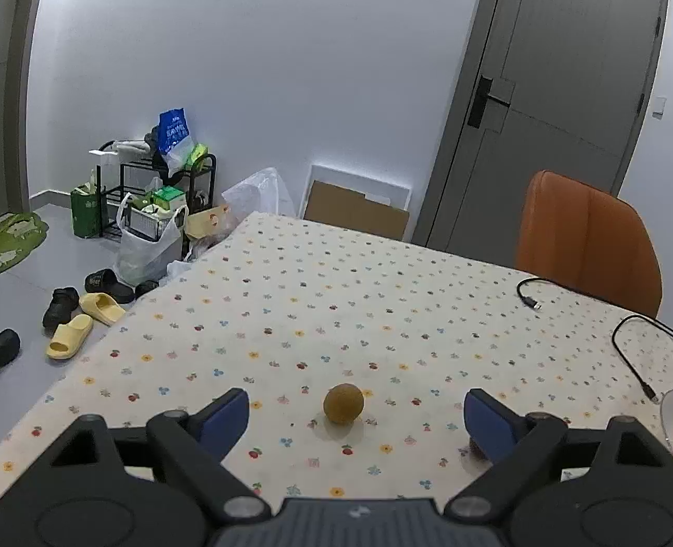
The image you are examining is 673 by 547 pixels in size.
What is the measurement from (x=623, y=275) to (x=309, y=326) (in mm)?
729

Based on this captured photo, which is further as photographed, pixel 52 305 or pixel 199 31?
pixel 199 31

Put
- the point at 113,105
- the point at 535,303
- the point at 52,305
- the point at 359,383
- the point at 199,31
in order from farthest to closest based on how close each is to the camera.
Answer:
the point at 113,105
the point at 199,31
the point at 52,305
the point at 535,303
the point at 359,383

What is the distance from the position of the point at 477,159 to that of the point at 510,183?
187mm

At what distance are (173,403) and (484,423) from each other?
193mm

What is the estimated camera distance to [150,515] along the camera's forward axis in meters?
0.051

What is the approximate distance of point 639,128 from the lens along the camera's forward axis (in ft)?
4.246

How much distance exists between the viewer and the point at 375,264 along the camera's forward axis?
1.526 feet

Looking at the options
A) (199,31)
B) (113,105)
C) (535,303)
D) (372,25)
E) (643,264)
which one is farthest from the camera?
(113,105)

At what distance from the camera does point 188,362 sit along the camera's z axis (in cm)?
26.1

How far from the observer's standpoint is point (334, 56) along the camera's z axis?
4.906 feet

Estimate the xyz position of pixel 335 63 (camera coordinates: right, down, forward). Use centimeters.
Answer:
(-1.3, -91.0, 151.1)

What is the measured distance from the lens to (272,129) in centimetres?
168.2

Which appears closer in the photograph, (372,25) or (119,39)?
(372,25)

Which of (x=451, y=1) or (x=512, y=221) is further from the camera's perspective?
(x=512, y=221)

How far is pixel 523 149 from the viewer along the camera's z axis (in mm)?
1502

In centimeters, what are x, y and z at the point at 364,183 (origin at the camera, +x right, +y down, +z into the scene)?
(12.0, -40.0, 170.0)

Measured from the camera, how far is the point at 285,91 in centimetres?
159.7

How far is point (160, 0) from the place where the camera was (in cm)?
145.6

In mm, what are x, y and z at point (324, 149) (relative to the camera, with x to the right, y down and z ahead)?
(-58, -558, 1687)

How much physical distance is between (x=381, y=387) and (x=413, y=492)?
0.303 ft

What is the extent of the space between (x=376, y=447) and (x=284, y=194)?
150.9 centimetres

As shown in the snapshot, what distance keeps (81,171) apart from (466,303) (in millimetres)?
2376
